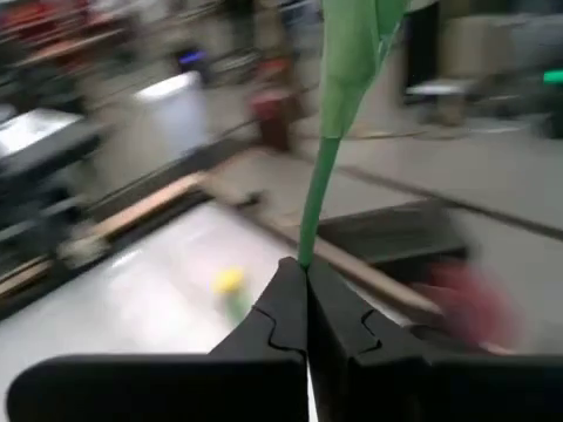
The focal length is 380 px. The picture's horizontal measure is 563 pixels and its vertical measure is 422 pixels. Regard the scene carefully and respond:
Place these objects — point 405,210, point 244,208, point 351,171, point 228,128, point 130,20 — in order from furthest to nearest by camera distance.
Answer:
point 130,20 → point 228,128 → point 351,171 → point 405,210 → point 244,208

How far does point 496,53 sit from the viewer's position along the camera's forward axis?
10.395ft

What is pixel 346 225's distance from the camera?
3.920 feet

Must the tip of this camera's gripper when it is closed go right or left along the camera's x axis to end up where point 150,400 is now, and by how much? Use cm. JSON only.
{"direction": "left", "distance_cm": 1.8}

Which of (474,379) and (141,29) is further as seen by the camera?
(141,29)

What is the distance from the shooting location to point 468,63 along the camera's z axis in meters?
3.369

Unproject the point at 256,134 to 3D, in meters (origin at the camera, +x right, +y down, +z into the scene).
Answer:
(-0.226, -0.675, 3.335)

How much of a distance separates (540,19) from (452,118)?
2.630 feet

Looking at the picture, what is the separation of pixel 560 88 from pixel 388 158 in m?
1.093

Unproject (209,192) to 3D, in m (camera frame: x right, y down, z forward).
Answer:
(-0.184, -0.046, 0.954)

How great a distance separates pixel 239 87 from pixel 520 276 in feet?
13.177

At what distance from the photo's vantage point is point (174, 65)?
4771 millimetres

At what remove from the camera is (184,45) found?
4717 millimetres

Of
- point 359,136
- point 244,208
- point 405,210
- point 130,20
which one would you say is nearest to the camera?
point 244,208

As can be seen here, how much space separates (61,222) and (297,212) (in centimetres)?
196.1

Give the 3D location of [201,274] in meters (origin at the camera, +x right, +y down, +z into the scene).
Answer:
(-0.156, 0.124, 0.728)

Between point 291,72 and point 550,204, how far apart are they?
2339 mm

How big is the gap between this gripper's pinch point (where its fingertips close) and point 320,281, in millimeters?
22

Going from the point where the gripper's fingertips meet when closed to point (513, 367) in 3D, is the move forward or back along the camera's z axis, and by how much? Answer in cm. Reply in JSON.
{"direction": "back", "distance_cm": 7.4}

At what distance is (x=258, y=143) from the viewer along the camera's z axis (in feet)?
11.026

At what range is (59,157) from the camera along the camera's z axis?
1.112 metres

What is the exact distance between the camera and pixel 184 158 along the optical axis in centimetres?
340.0

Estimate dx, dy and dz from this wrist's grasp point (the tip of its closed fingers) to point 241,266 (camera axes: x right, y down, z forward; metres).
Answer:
(-0.085, 0.087, 0.616)

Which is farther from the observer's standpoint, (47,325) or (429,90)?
(429,90)

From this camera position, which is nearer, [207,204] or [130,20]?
[207,204]

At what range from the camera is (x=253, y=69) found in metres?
4.899

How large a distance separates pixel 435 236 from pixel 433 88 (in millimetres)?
2526
